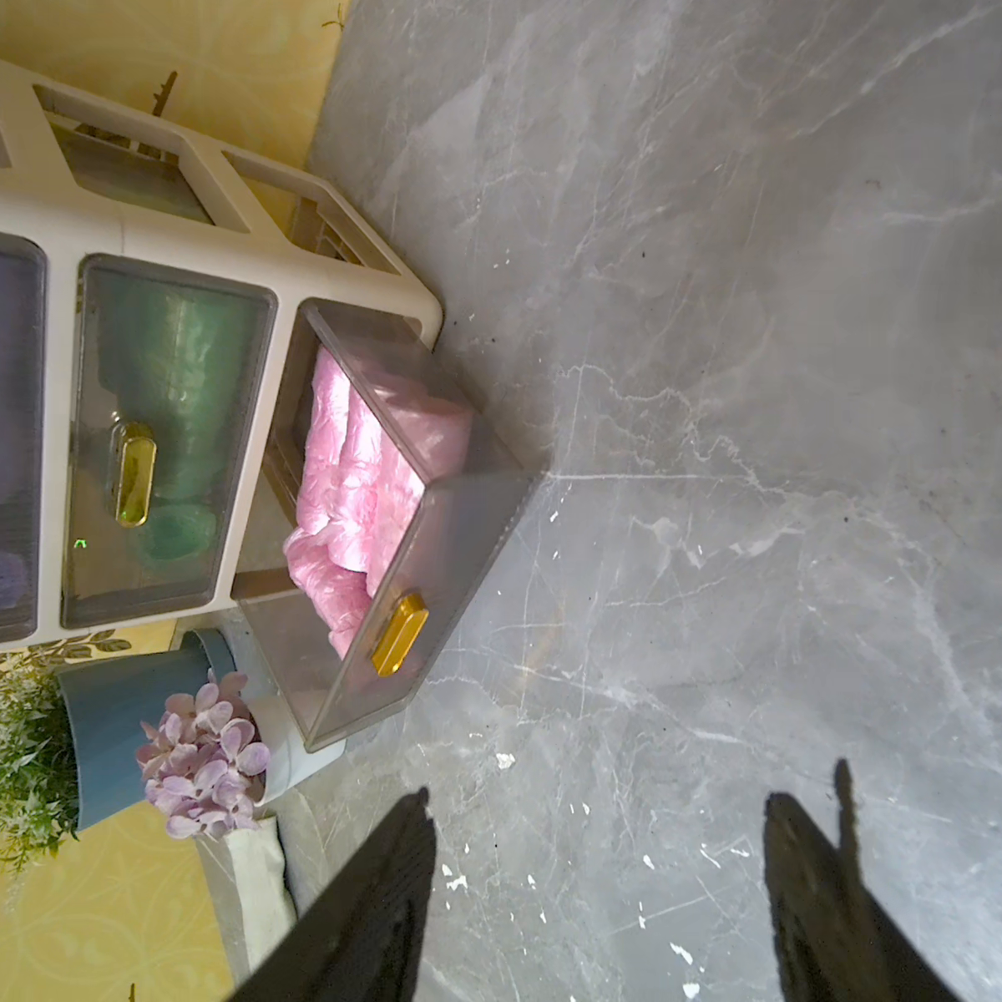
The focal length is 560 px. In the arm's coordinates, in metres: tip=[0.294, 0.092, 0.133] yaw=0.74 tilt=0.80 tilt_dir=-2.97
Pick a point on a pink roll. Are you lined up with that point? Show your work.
Pink roll: at (319, 443)
Where the gripper would land if it went straight down: (837, 644)
Gap right in the picture ≈ -0.259 m
Gap up in the picture ≈ 0.067 m
Picture right, in the arm's axes = (cos(yaw), sin(yaw)) = (cos(0.74), sin(0.74)) = (0.738, 0.674)
Picture up, in the arm's axes = (-sin(yaw), cos(yaw)) = (-0.674, 0.738)
Move = gap right × picture right + gap up × picture up = -0.259 × (0.738, 0.674) + 0.067 × (-0.674, 0.738) = (-0.236, -0.125) m
Target = tip + move = (0.294, 0.092) + (-0.236, -0.125) = (0.058, -0.033) m
Length of the move = √((-0.236)² + (-0.125)²) = 0.267 m
Lined up (within 0.02 m)? 0.267 ≥ 0.02, so no
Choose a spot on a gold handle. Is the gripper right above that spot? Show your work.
Gold handle: at (408, 617)
Where the gripper would land if it went straight down: (837, 644)
Gap right in the picture ≈ -0.169 m
Gap up in the picture ≈ -0.009 m, ignoring height (the point only appears above the landing spot because of the viewpoint)
Picture right, in the arm's axes = (cos(yaw), sin(yaw)) = (cos(0.74), sin(0.74)) = (0.738, 0.674)
Picture up, in the arm's axes = (-sin(yaw), cos(yaw)) = (-0.674, 0.738)
Move = gap right × picture right + gap up × picture up = -0.169 × (0.738, 0.674) + (-0.009) × (-0.674, 0.738) = (-0.119, -0.121) m
Target = tip + move = (0.294, 0.092) + (-0.119, -0.121) = (0.175, -0.029) m
Length of the move = √((-0.119)² + (-0.121)²) = 0.170 m
Lined up (within 0.02 m)? 0.170 ≥ 0.02, so no
